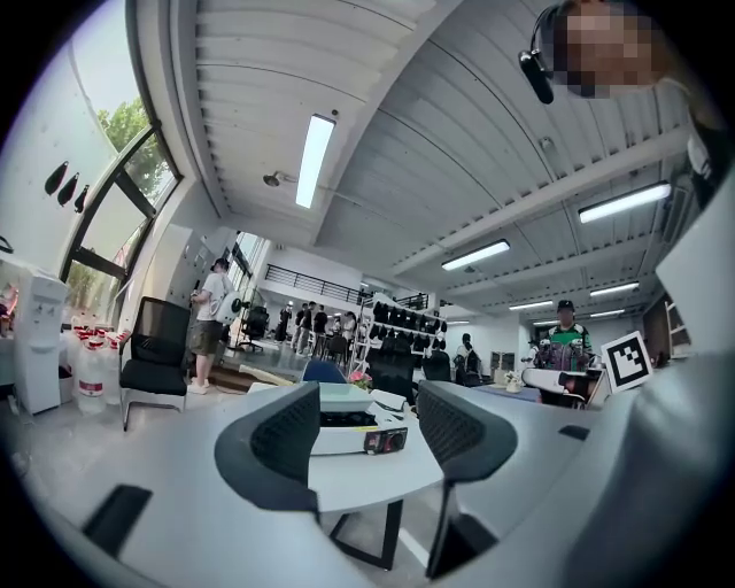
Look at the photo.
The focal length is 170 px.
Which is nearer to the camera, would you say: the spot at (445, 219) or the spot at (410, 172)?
The spot at (410, 172).
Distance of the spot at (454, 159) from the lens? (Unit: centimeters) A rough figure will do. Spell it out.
One hundred forty-one centimetres.
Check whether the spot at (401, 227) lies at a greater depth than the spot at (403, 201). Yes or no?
Yes.
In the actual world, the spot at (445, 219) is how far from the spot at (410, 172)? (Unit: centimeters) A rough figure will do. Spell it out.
Ninety-five centimetres.
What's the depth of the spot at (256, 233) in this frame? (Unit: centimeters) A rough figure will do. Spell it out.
Two hundred ninety-five centimetres.
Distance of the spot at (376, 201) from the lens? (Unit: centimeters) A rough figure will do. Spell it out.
Two hundred twenty-seven centimetres.
